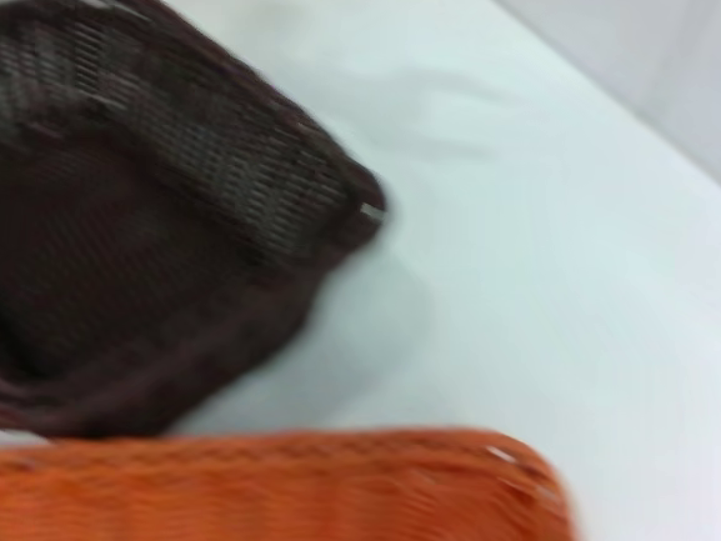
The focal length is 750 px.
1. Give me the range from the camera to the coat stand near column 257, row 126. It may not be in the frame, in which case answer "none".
none
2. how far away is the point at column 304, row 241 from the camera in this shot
41.6 cm
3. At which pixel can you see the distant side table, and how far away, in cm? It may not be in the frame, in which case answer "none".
none
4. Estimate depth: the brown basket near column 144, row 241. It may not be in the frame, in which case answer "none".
44.0 cm
